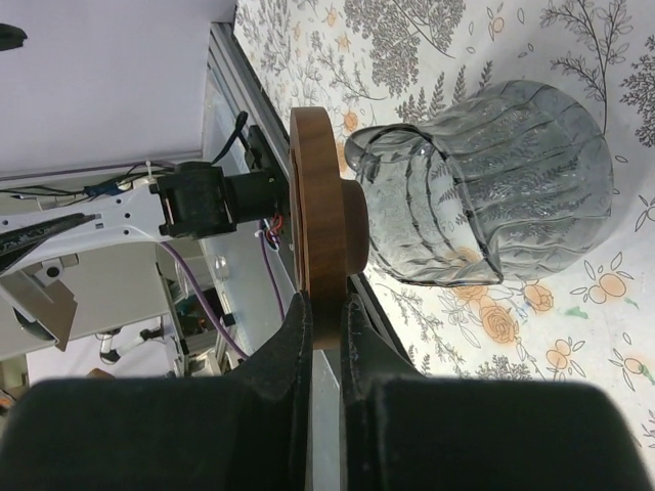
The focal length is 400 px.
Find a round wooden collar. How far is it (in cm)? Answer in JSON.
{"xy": [329, 205], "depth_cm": 12.7}
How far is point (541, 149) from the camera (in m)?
0.182
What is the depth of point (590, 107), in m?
0.196
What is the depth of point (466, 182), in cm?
15.6
